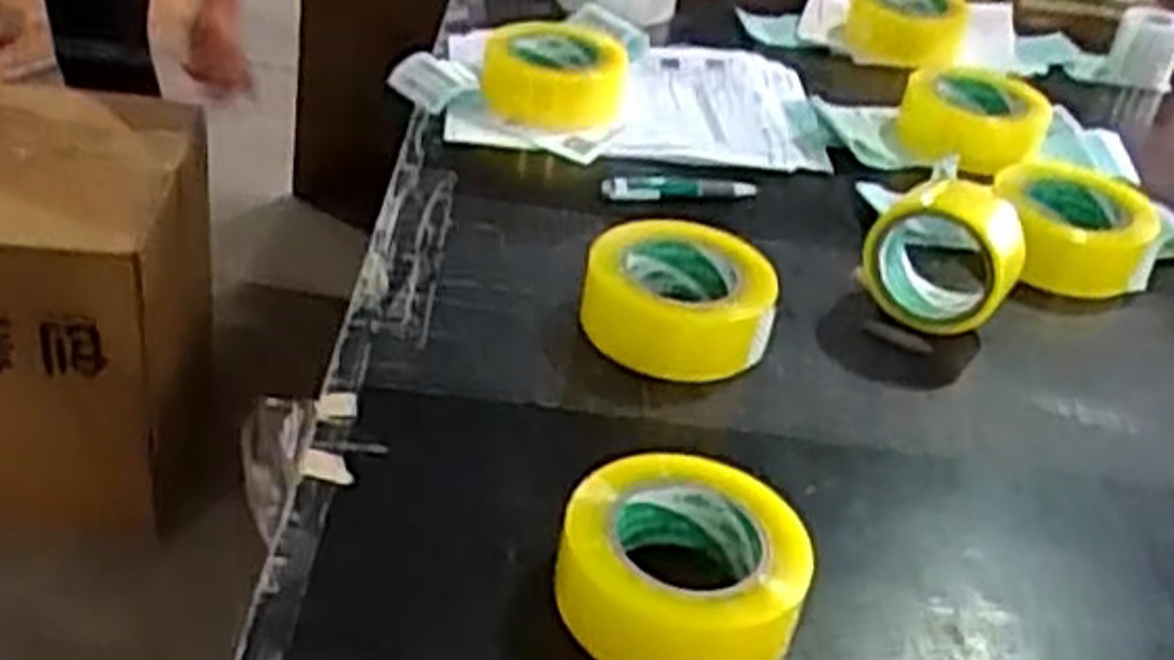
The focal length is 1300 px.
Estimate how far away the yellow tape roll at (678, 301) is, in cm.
86.8
